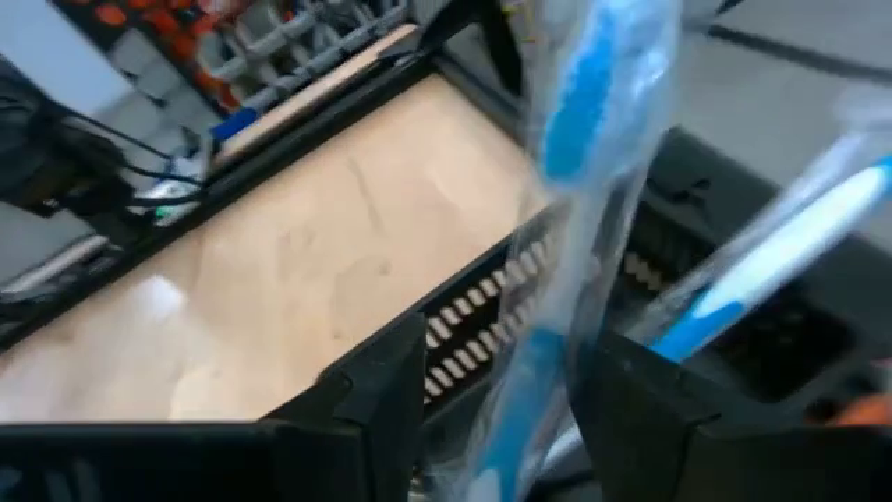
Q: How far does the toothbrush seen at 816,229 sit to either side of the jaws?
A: Right 9.3 centimetres.
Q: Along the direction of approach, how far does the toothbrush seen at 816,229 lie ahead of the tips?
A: 2.5 centimetres.
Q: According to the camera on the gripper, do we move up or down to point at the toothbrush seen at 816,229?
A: Up.
